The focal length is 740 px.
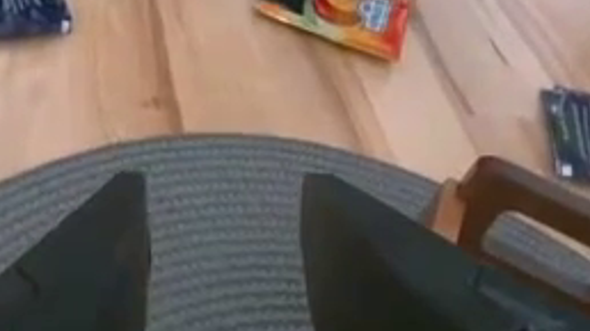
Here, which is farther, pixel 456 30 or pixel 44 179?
pixel 456 30

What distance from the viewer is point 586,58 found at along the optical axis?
1.433 ft

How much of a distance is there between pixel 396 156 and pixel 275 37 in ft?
0.274

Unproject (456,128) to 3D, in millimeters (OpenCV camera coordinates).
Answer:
(72, -18, 359)

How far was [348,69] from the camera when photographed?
14.28 inches

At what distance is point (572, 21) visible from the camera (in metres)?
0.460

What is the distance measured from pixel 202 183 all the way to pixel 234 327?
59mm

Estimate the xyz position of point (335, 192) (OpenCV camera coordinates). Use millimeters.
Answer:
(5, 3, 101)

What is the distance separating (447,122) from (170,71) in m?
0.131

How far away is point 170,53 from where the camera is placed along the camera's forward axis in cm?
32.9

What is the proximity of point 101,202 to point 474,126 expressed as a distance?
0.970 feet

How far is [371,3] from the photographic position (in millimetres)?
399

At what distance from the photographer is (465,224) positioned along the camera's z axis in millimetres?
257

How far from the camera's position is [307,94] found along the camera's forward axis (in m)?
0.342

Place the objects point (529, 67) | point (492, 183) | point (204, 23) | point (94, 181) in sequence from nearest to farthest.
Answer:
point (492, 183) < point (94, 181) < point (204, 23) < point (529, 67)

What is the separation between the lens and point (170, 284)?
252 millimetres

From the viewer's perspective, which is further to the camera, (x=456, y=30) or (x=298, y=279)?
(x=456, y=30)

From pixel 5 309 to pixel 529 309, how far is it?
47 millimetres

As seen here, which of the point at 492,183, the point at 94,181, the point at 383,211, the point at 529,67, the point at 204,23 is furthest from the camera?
the point at 529,67

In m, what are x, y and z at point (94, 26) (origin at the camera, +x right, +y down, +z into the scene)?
(-0.091, -0.063, 0.325)

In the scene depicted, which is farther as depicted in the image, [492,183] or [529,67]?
[529,67]

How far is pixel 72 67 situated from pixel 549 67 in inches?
10.04

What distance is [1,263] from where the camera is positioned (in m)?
0.234
